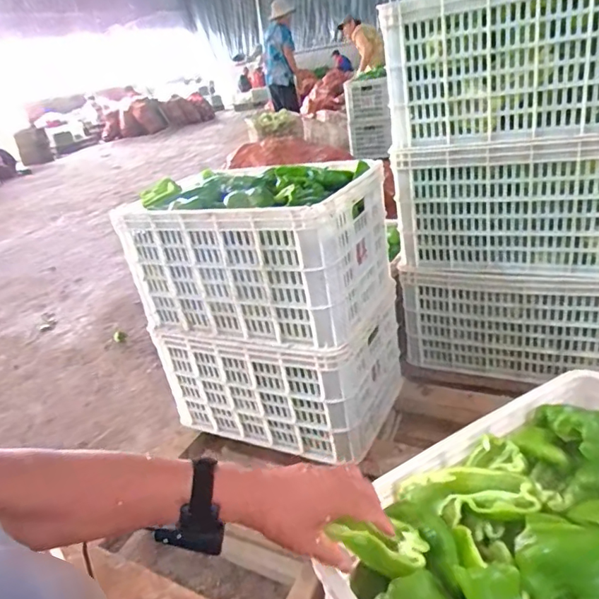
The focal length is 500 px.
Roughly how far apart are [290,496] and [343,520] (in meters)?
0.08

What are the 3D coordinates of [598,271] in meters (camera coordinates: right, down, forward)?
(0.615, -0.057, 1.022)

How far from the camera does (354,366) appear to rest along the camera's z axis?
3.288 ft

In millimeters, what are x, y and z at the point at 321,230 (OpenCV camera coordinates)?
(37, -118, 855)

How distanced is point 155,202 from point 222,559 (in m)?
0.79

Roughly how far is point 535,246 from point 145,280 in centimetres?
85.3

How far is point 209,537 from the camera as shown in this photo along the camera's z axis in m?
0.51

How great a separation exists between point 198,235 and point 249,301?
0.536 feet

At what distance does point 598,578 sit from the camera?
475mm

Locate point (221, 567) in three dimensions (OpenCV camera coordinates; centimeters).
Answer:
(-16.6, 57.1, 105.9)

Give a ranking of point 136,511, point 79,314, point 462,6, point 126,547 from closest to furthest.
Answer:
point 136,511
point 462,6
point 126,547
point 79,314

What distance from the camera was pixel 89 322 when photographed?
236.0 cm

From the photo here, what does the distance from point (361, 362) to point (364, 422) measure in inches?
5.95

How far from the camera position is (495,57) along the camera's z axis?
0.93 metres

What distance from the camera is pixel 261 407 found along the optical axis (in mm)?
1119

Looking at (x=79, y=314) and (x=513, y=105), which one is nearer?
(x=513, y=105)

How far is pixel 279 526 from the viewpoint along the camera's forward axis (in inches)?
19.48

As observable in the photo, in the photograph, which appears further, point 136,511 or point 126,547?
point 126,547

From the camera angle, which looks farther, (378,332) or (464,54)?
(378,332)

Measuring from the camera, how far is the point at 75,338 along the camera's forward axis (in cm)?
226.2

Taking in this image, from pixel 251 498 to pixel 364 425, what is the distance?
0.63 metres

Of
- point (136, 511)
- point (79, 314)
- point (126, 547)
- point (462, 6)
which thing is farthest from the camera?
point (79, 314)

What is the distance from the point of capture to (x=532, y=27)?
87.5 cm
